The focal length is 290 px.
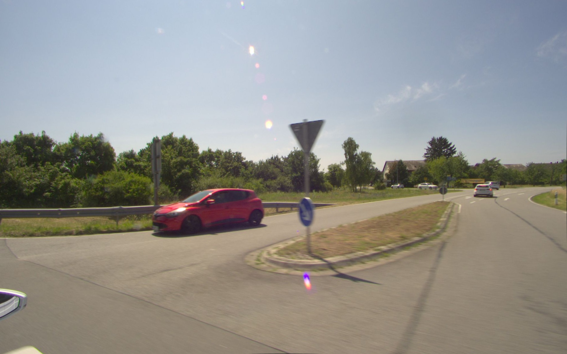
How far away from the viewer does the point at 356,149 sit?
5292 centimetres

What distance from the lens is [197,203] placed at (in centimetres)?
943

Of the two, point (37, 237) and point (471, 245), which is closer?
point (471, 245)

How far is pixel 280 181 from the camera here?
5451cm

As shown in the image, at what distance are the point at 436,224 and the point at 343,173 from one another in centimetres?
4423

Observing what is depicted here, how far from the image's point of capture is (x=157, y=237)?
8.82m

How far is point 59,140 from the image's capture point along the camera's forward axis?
116 feet

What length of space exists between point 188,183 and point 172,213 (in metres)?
29.3

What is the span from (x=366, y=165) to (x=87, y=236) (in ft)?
158

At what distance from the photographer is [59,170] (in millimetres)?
30102

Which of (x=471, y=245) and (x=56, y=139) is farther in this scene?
(x=56, y=139)

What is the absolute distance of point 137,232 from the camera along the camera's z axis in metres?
10.1

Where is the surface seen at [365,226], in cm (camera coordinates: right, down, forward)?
(279, 145, 997)

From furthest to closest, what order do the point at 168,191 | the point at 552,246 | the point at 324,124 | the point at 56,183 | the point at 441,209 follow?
the point at 168,191 → the point at 56,183 → the point at 441,209 → the point at 552,246 → the point at 324,124

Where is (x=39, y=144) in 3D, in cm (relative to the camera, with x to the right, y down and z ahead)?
(-2817, -426, 3343)

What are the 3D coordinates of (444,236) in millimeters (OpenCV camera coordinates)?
(4931, 1604, 8925)

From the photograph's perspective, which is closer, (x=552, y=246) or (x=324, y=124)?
(x=324, y=124)

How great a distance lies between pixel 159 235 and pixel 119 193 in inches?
891

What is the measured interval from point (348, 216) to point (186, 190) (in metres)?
28.2

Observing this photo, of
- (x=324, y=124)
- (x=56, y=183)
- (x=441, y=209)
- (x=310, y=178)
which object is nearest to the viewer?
(x=324, y=124)

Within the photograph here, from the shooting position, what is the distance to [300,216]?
20.8 feet

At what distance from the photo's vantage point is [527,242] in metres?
8.13

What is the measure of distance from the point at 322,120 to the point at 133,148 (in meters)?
47.2
